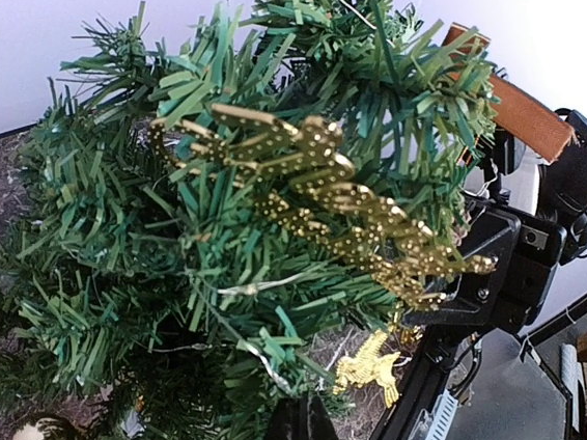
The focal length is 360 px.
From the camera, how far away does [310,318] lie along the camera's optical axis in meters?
0.099

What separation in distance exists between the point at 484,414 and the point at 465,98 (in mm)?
697

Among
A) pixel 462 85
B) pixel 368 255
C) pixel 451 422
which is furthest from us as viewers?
pixel 451 422

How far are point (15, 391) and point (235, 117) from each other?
0.200 m

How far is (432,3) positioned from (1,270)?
31.98 inches

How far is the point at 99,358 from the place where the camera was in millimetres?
101

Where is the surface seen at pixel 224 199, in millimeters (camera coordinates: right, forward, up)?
(-15, 79, 5)

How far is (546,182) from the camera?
0.692 feet

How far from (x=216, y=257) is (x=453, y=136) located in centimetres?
6.2

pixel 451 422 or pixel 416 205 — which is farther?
pixel 451 422

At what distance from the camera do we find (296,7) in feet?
0.240

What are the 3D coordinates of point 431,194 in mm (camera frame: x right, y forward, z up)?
(34, 82, 6)

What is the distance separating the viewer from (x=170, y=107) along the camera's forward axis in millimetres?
69

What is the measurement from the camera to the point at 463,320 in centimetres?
17.7

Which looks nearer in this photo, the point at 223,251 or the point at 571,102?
the point at 223,251

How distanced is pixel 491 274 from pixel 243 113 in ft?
0.530

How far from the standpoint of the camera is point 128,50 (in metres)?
0.094

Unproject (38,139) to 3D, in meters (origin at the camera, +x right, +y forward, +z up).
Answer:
(-0.089, 0.100, 0.028)

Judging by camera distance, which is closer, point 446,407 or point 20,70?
point 20,70

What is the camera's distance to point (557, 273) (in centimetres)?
66.2

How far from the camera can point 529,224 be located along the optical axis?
0.172 metres

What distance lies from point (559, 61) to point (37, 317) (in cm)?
80.9

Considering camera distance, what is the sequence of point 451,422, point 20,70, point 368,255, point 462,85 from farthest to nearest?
point 451,422, point 20,70, point 368,255, point 462,85
